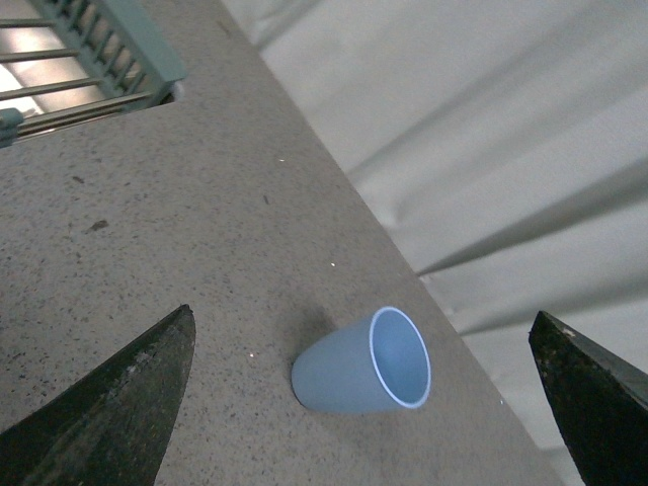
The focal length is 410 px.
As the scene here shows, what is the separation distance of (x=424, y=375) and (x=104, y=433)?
0.987 feet

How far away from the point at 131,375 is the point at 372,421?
39.1 centimetres

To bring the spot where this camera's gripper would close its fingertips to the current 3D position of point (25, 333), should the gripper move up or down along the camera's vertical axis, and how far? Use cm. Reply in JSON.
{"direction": "down", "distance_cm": 3.1}

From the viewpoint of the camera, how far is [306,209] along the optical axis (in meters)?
0.486

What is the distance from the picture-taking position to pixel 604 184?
0.463 m

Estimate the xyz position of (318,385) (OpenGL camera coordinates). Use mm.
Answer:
(-4, -112, -332)

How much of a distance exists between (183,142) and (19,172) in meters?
0.147

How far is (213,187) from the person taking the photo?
1.280ft

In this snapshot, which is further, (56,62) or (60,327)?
(56,62)

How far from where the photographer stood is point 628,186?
0.462 m

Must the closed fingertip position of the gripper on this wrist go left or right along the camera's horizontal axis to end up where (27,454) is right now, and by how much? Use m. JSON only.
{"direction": "left", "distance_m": 0.053}

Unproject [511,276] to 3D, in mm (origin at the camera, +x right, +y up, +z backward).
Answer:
(261, -38, -559)

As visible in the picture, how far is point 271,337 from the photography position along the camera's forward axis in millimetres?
368

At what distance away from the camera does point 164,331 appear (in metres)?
0.087

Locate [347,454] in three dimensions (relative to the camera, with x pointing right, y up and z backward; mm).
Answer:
(23, -193, -379)

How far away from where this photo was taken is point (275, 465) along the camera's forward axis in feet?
1.049

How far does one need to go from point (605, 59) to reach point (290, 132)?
35.5 centimetres

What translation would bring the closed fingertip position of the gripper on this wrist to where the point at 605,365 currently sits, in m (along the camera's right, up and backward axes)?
(0.044, -0.004, 0.026)

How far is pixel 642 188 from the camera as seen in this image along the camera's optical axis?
0.454 metres

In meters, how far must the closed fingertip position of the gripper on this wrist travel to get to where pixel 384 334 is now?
0.264

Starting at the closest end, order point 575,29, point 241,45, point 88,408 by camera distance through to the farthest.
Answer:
point 88,408, point 575,29, point 241,45

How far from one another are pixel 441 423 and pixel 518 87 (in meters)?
0.415

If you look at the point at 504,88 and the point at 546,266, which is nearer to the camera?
the point at 504,88

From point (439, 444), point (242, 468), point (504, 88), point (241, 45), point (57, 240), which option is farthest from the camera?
point (241, 45)

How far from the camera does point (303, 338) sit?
39.6 cm

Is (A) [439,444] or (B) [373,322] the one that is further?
(A) [439,444]

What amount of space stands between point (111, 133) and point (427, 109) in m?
0.353
